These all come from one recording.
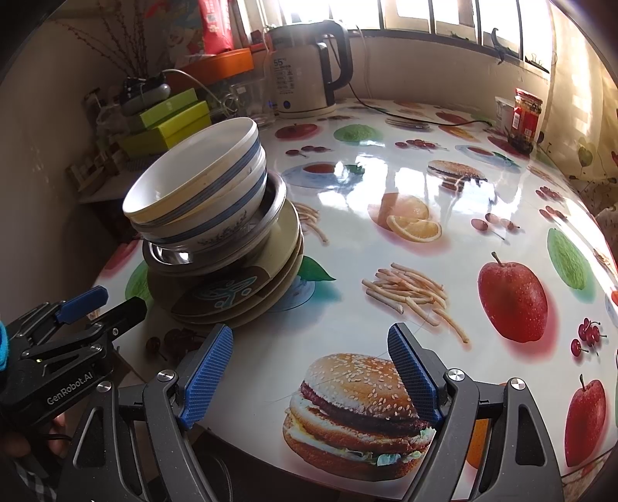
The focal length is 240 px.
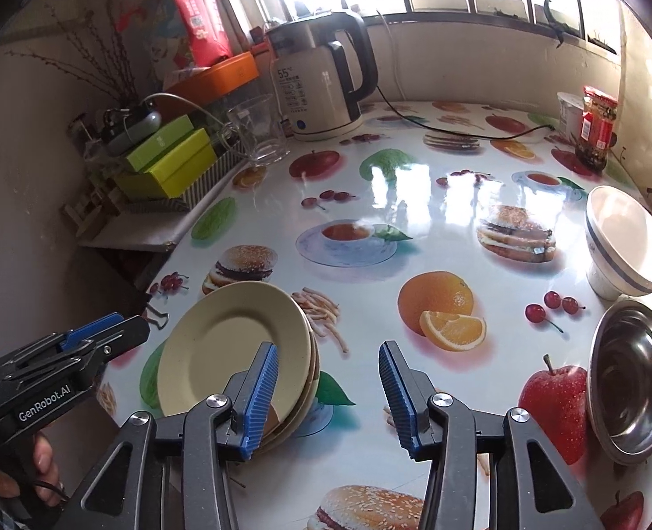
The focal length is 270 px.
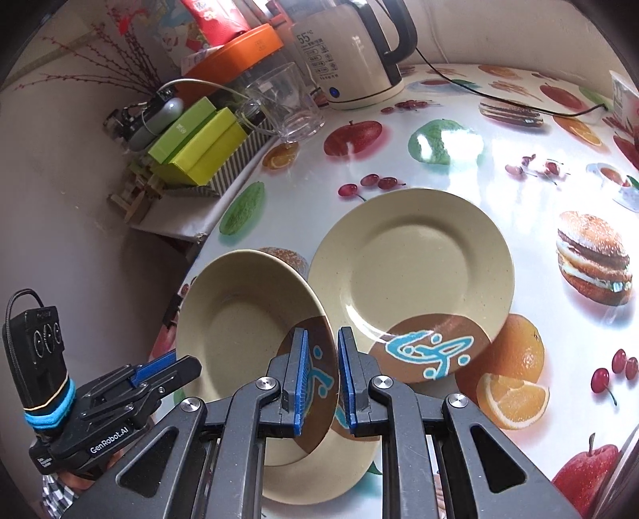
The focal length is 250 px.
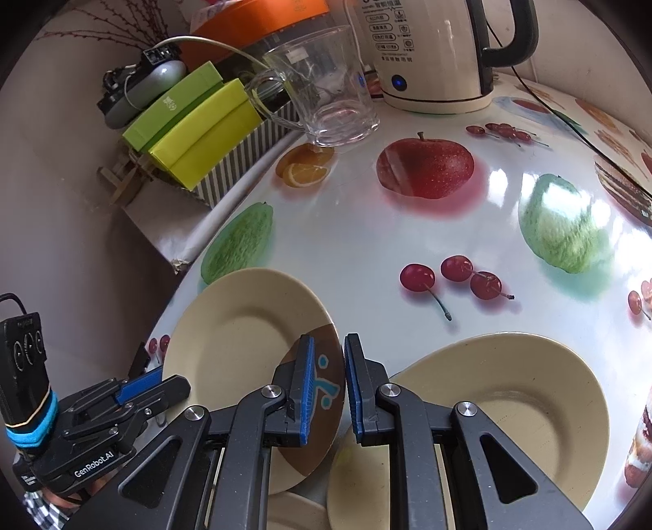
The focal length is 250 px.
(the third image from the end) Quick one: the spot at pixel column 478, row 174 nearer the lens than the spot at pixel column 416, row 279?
no

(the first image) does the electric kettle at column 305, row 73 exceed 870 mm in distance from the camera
no

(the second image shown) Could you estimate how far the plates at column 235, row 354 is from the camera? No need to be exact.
205 mm

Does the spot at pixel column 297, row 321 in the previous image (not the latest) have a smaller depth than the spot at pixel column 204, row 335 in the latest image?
yes

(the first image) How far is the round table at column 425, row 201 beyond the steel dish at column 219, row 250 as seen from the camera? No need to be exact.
85 mm

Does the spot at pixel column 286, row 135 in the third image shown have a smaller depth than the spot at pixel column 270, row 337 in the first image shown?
no

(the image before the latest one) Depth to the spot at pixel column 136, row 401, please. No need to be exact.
107 mm

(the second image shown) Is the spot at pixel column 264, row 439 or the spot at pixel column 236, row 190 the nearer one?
the spot at pixel column 264, row 439

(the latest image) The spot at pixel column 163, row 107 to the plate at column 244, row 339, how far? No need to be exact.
300 mm

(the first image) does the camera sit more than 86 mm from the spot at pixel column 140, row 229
yes

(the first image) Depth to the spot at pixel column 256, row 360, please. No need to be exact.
155 mm

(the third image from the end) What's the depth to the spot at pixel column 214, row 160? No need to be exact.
507 mm

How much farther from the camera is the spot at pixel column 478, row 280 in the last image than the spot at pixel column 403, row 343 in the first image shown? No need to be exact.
31 mm

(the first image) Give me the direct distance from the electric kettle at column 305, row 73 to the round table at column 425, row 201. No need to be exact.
397 mm

